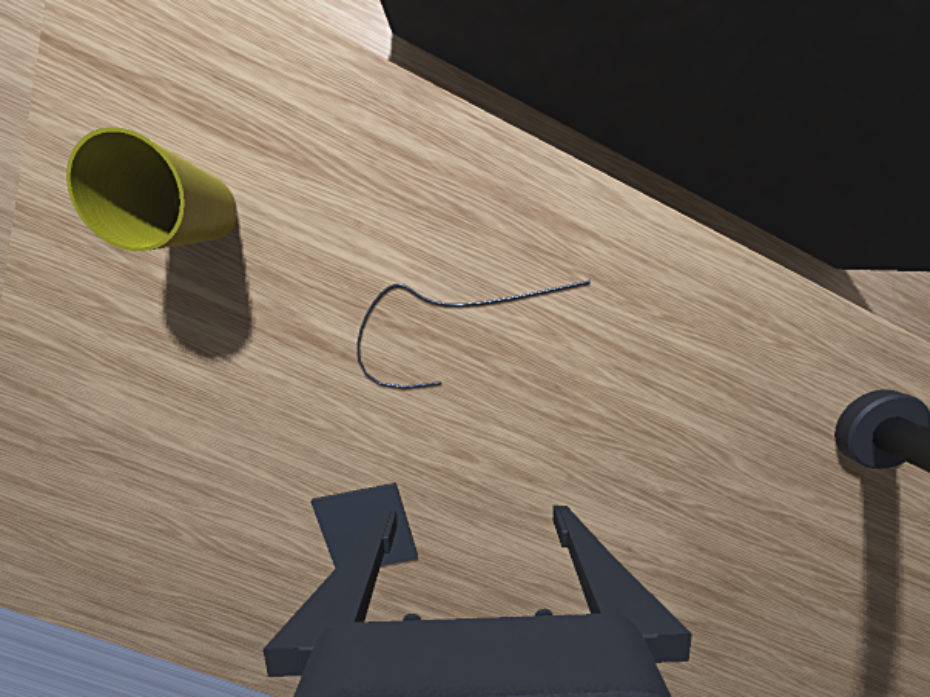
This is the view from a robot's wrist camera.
(1) can u tell if the tile is left or right of gripper
Solution: Left
(2) Tell me whether the hand should shift up or down, as the wrist camera sees it, to point at the tile.
Solution: Down
(3) Tell me how far the end effector's fingertips are from the cup. Report lengths in centimetres.
Solution: 42.1 cm
(4) Work out how far left or right the spot at <671, 281> is from the claw. Report lengths in centimetres.
Solution: Right: 21.0 cm
(5) What's the distance between the gripper's fingertips and the spot at <605, 434>? Report lengths in centimetres.
Solution: 32.7 cm
(6) if the hand moves 50 cm straight ahead, does it still fall short of the tile
Solution: No
(7) How far would my fingertips travel in a straight line to get to the spot at <591, 420>? Report lengths in centimetres.
Solution: 31.5 cm
(8) What is the forward (approach-axis) distance from the jaw tips to the spot at <671, 281>? Report lengths in centimetres.
Solution: 27.0 cm
